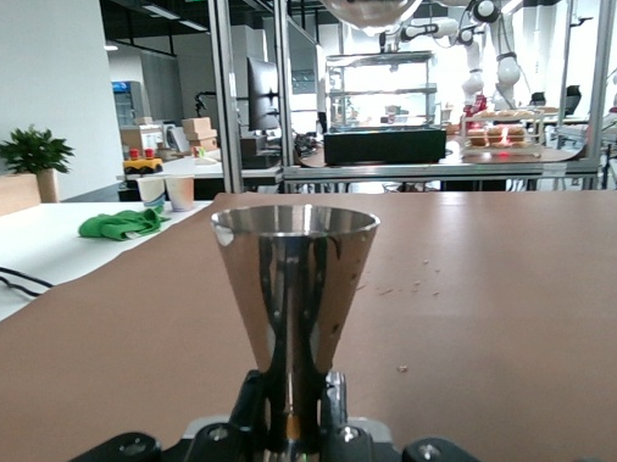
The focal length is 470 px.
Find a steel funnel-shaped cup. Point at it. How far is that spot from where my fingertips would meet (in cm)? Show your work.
Where the fingertips would meet: pixel (294, 415), depth ≈ 16.4 cm
Steel funnel-shaped cup: pixel (294, 259), depth ≈ 12.0 cm
Forward = object depth − fingertip depth = 12.0 − 16.4 = -4.4 cm
Right of the fingertips ≈ 0.3 cm
Down from the fingertips ≈ -5.7 cm
Total distance = √(forward² + right² + down²) = √((-4.4)² + 0.3² + (-5.7)²) = 7.2 cm
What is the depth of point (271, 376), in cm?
14.0
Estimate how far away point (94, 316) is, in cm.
56.8
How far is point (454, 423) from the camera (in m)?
0.349
